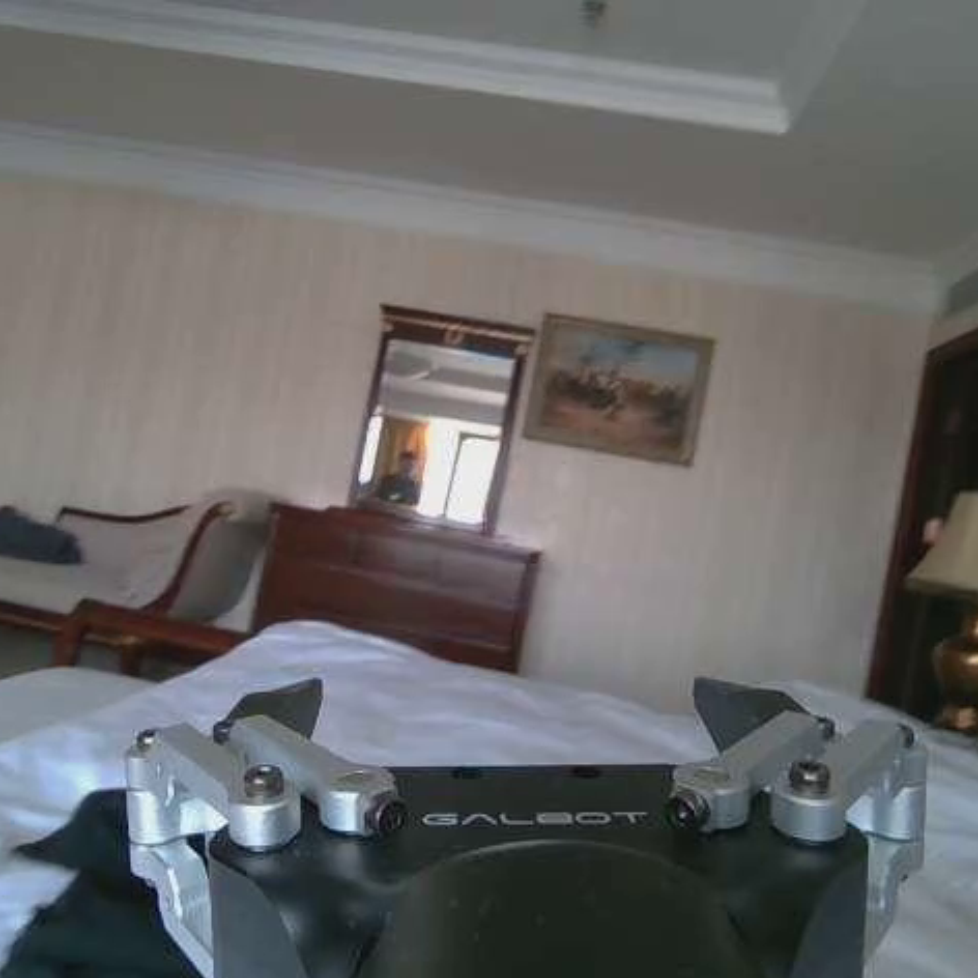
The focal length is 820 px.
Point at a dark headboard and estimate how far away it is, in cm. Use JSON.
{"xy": [446, 591], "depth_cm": 326.7}
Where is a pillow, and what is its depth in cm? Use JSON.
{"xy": [3, 533], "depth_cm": 352.5}
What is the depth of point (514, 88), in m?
2.785
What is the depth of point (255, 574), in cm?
372.1
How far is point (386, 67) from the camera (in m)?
2.819
